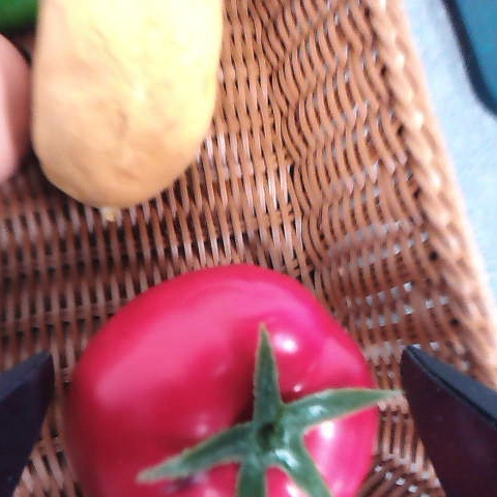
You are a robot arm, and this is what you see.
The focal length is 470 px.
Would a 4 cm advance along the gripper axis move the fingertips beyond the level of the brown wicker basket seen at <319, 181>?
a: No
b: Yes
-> a
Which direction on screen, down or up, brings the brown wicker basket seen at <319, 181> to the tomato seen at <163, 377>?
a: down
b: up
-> a
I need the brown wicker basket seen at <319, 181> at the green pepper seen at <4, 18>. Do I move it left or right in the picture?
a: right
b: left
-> b
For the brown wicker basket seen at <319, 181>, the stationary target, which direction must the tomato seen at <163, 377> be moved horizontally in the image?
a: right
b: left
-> a
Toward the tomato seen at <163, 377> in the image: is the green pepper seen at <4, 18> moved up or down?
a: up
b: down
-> b
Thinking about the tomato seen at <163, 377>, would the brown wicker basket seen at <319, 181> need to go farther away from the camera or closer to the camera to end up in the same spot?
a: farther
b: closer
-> b
